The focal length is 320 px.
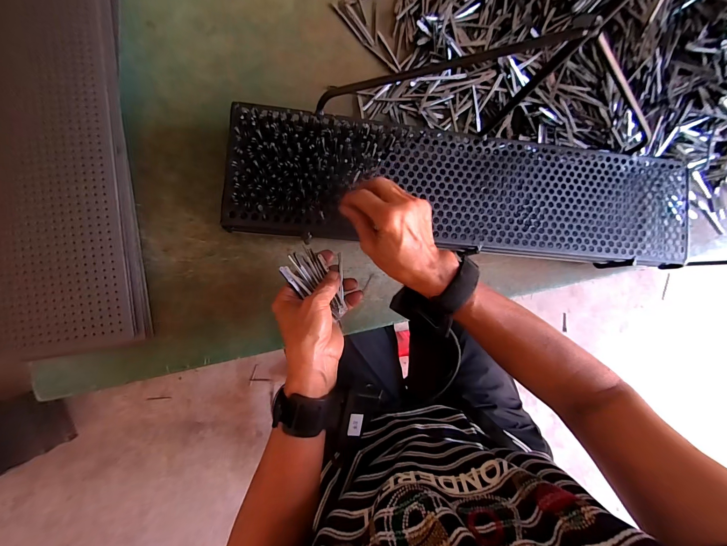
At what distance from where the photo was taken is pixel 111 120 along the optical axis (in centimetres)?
37.6

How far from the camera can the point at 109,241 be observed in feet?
1.190

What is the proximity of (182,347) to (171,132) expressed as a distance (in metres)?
0.276

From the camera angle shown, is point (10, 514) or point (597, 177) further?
point (10, 514)

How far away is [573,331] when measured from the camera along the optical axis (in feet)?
3.492

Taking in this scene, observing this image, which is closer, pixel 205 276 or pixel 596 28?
pixel 596 28

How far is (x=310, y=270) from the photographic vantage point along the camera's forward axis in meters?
0.344

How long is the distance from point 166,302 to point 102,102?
0.243 meters

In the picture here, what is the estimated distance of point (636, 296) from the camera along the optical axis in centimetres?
109.5

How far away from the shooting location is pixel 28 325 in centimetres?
34.3

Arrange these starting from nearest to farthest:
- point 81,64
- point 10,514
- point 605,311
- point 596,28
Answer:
point 596,28, point 81,64, point 10,514, point 605,311

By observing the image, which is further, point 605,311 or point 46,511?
point 605,311

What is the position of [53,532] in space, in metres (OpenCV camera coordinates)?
(-0.814, 0.680, 0.833)

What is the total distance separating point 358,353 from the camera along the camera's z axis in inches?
18.62

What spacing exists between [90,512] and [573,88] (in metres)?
1.422

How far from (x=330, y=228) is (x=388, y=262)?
99mm

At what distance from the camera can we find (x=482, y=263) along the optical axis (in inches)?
18.09

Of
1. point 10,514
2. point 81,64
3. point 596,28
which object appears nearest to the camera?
point 596,28

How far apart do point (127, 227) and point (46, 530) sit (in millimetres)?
1016

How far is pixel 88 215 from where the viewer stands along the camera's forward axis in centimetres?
35.8

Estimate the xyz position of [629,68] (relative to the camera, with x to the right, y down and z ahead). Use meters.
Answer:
(0.360, -0.277, 0.429)

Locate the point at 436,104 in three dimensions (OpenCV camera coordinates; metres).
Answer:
(0.105, -0.244, 0.459)

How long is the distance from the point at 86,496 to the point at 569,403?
1197 mm
